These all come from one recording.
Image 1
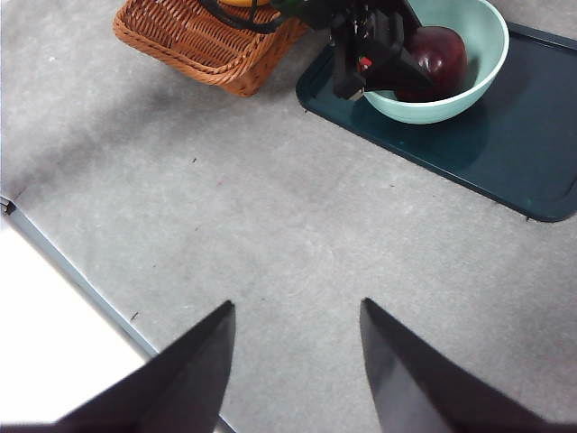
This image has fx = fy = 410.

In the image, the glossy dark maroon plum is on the right.
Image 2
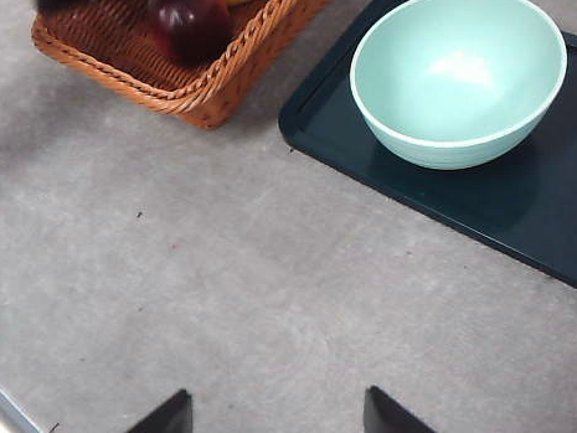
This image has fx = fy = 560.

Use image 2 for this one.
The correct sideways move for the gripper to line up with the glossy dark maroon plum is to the left.
